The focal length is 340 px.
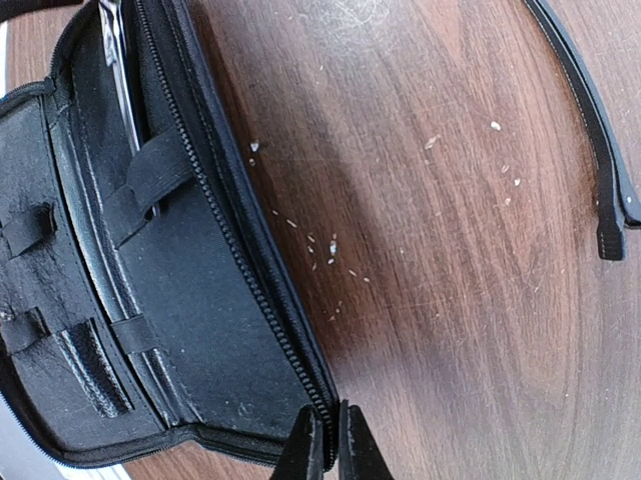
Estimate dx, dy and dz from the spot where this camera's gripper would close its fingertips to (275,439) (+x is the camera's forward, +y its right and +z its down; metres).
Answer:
(0.033, -0.023, 0.031)

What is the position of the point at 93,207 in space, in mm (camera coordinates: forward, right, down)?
(144, -117, -15)

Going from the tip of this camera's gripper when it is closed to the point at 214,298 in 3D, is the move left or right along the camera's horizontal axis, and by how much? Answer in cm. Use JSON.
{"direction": "left", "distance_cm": 4.4}

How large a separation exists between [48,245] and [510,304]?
0.759 ft

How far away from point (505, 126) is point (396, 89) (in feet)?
0.14

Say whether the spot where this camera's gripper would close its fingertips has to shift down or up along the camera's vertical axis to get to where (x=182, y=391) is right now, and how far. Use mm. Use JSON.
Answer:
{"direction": "down", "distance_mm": 23}

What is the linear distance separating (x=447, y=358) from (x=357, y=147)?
8.8cm

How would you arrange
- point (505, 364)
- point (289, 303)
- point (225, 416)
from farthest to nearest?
point (225, 416) → point (505, 364) → point (289, 303)

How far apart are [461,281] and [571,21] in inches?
4.63

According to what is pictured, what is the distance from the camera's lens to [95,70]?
128 mm

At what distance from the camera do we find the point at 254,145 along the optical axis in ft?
0.41

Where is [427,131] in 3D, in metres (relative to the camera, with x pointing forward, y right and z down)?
(0.113, 0.036, -0.038)

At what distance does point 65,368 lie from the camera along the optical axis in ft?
0.48

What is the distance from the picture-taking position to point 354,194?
0.12 metres

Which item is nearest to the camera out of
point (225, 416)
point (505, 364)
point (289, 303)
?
point (289, 303)

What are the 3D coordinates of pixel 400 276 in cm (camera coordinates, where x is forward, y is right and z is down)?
(12.2, 2.7, 1.4)

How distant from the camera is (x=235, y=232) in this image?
0.10 m

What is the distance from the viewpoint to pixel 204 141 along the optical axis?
9.8 cm

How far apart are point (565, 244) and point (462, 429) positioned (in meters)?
0.09

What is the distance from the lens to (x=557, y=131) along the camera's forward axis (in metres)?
0.10

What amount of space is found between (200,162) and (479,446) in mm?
165

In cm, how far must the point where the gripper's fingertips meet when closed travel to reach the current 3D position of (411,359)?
4.7

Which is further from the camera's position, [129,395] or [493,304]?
[129,395]

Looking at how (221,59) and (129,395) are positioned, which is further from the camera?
(129,395)

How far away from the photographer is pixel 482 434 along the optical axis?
0.410 ft

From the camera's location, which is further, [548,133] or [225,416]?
[225,416]

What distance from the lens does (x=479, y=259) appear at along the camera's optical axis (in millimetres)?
115
